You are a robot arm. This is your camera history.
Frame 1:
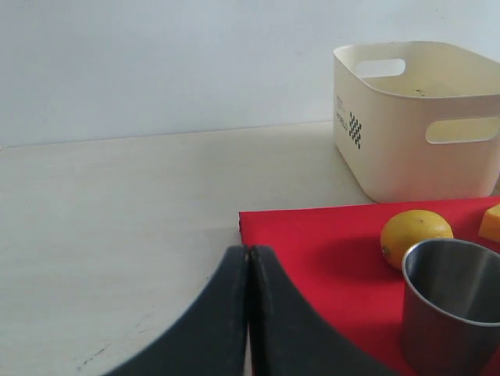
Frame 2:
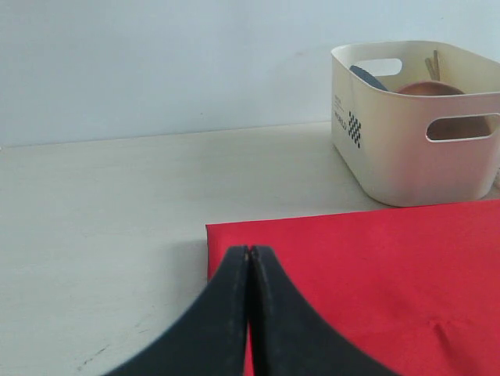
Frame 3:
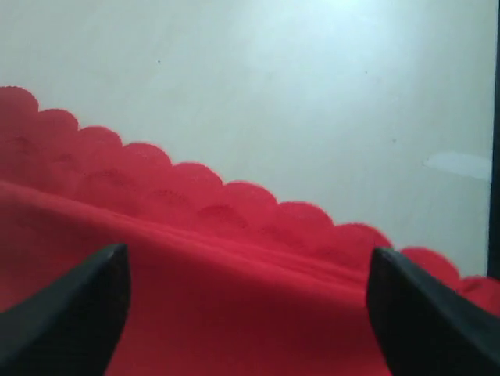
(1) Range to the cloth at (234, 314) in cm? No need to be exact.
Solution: 21 centimetres
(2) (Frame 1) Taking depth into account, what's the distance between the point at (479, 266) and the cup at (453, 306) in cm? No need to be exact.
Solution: 4 centimetres
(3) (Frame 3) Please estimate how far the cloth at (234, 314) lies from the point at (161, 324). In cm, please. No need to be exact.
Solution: 4 centimetres
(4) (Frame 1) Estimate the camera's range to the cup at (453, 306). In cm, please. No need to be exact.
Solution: 30 centimetres
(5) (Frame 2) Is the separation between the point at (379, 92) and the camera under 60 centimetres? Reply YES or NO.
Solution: YES
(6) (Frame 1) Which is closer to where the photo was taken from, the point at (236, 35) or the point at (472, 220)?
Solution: the point at (472, 220)
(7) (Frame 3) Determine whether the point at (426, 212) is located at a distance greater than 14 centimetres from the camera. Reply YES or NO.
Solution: YES
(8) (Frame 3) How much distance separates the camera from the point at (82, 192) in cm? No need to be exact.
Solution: 25 centimetres
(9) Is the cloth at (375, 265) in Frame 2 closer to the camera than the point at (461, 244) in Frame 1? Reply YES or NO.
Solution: NO
